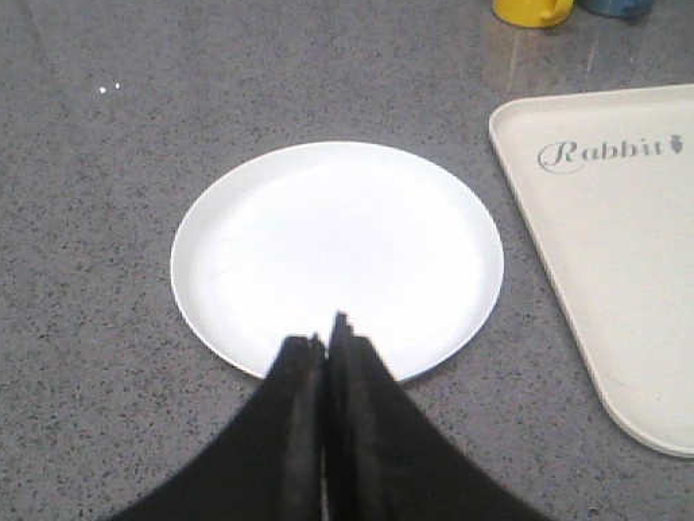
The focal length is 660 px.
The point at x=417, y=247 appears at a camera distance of 15.6 in.
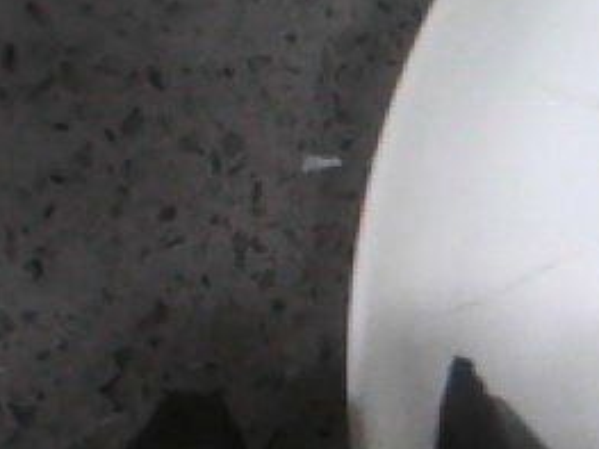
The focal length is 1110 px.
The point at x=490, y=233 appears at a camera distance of 5.7 in.
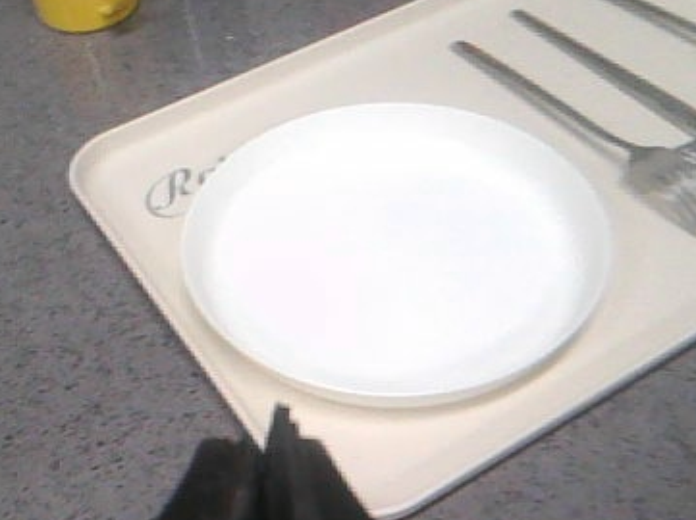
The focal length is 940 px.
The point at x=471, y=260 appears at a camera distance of 16.6 in.
